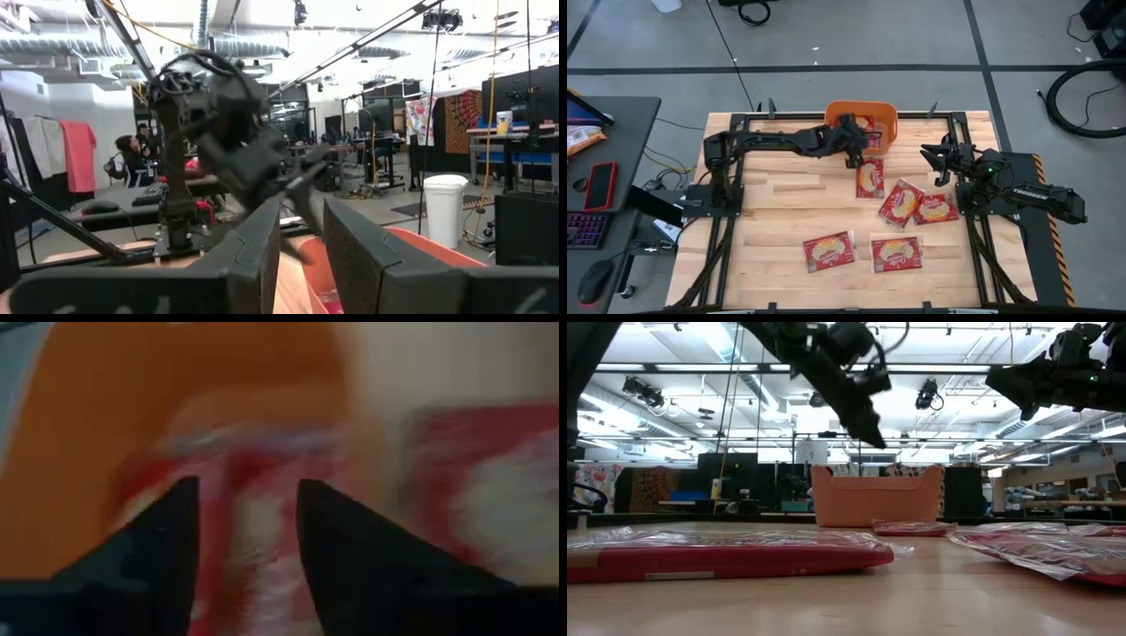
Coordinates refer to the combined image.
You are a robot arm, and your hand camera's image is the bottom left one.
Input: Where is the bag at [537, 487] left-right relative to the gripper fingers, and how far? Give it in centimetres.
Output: Something like 13.1 centimetres right.
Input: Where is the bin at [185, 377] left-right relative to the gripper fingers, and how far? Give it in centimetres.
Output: Something like 3.0 centimetres left.
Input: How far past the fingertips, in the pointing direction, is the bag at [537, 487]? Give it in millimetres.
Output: It's 73 millimetres.
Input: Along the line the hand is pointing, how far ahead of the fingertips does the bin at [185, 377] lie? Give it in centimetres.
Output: About 18.6 centimetres, forward only.
